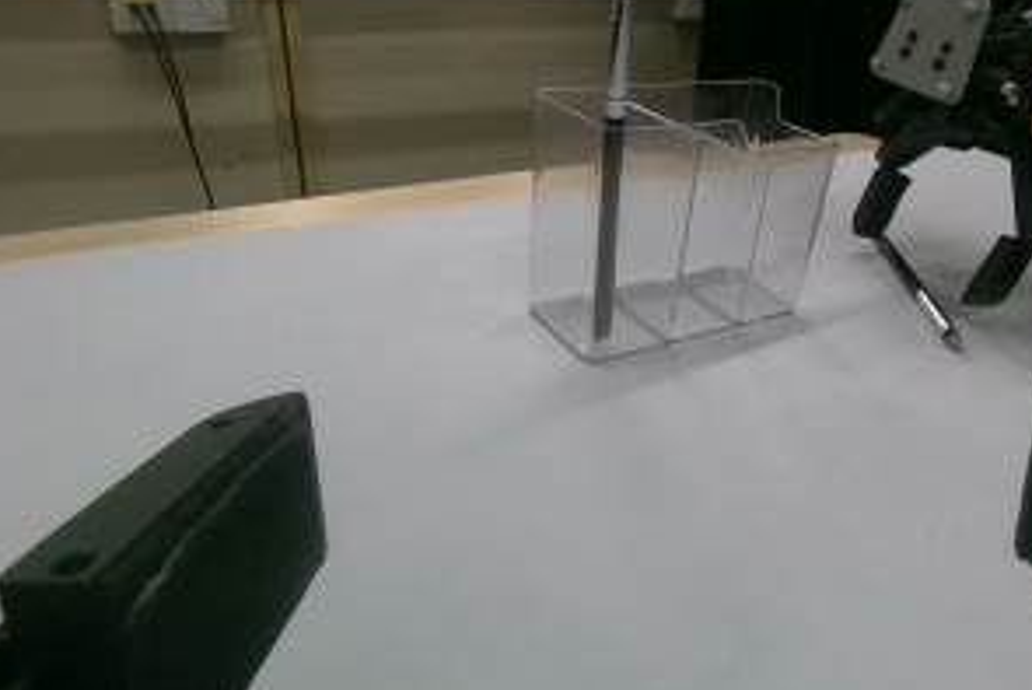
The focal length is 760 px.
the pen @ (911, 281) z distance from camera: 41.6cm.
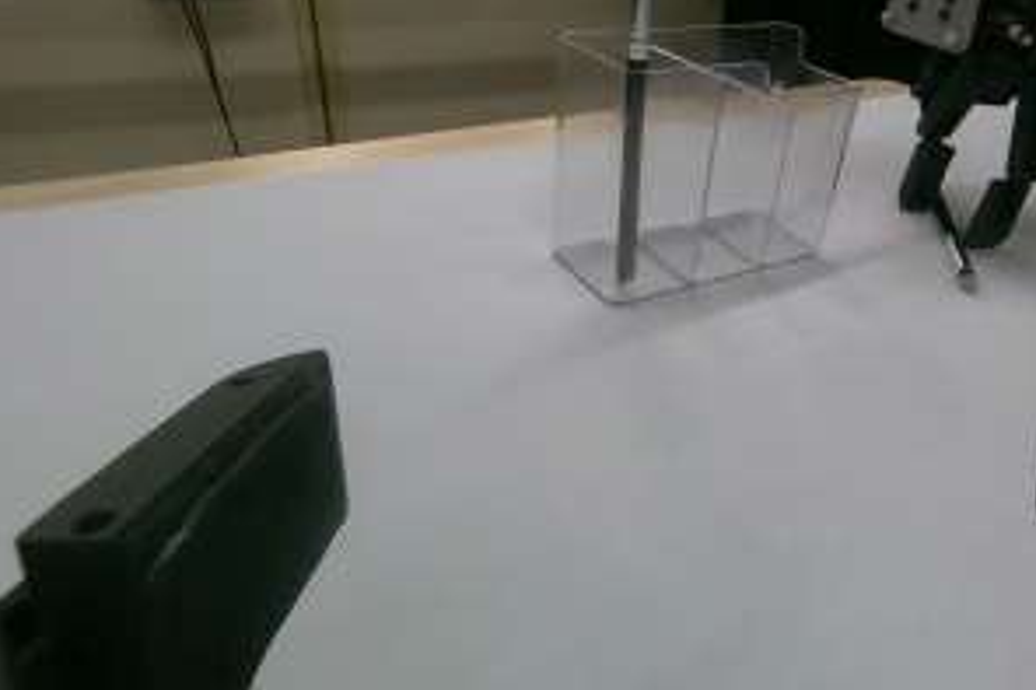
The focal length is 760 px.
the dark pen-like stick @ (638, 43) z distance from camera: 27.0cm.
